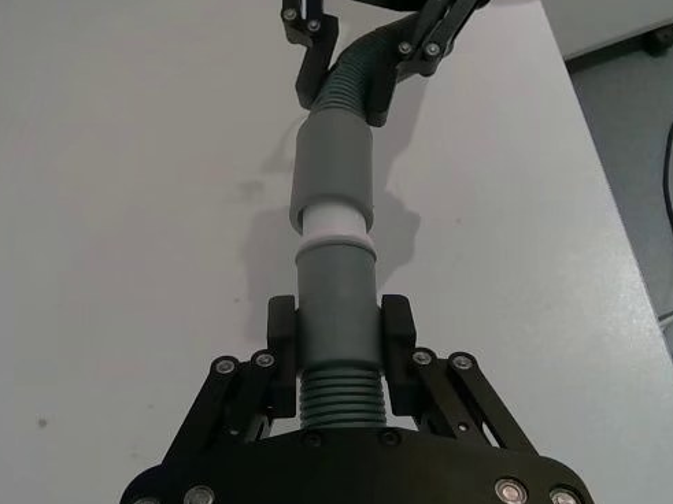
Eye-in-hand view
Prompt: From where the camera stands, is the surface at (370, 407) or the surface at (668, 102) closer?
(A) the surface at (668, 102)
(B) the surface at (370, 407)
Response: B

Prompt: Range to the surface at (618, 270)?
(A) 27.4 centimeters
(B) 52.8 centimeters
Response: A

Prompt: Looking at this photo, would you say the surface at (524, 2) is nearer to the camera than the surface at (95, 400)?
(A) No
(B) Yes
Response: A

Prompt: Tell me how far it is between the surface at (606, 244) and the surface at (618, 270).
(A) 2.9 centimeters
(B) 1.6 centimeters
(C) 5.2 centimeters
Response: B

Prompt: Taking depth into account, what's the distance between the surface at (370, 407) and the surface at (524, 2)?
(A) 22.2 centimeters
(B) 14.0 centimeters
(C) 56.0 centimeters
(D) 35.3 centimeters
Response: D

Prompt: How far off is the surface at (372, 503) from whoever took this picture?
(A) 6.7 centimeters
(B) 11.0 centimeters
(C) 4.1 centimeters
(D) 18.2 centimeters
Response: B

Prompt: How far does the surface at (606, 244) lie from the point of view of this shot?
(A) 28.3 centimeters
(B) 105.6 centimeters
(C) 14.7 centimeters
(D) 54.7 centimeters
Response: A

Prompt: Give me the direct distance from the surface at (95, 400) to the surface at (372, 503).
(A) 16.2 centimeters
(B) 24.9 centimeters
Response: B

